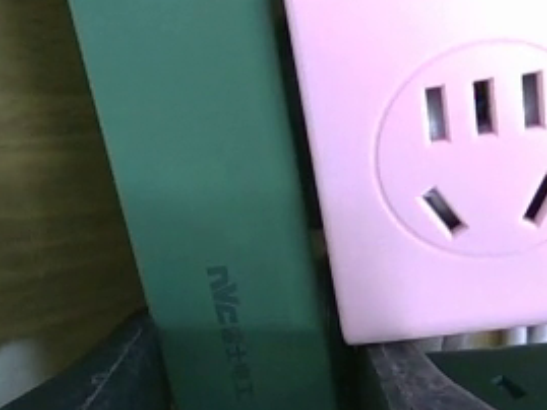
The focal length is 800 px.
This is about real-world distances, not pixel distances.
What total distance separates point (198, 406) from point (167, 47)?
0.061 m

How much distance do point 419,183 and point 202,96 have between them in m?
0.034

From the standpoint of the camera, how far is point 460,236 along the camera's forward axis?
119 millimetres

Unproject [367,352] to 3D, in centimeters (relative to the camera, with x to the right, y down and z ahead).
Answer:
(1.5, 2.3, 12.5)

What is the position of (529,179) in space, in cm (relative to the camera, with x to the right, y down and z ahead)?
(3.7, -0.4, 11.5)

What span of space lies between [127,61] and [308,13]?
0.090ft

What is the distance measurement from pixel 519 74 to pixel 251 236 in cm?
4.6

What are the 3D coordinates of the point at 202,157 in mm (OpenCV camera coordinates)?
(-11, -7, 121)

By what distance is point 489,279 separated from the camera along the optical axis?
0.121 m

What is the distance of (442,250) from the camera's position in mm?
120

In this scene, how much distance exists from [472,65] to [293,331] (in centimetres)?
5.1

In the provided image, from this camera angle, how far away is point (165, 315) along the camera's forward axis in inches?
5.15

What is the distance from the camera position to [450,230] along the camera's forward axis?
0.393 feet

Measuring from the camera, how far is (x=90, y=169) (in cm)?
15.7

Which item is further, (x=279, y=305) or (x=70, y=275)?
(x=70, y=275)

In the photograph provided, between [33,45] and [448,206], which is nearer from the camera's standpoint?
[448,206]

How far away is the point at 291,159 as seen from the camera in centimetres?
12.1

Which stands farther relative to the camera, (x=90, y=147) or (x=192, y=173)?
(x=90, y=147)

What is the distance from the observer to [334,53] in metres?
0.112

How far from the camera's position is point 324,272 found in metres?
0.132
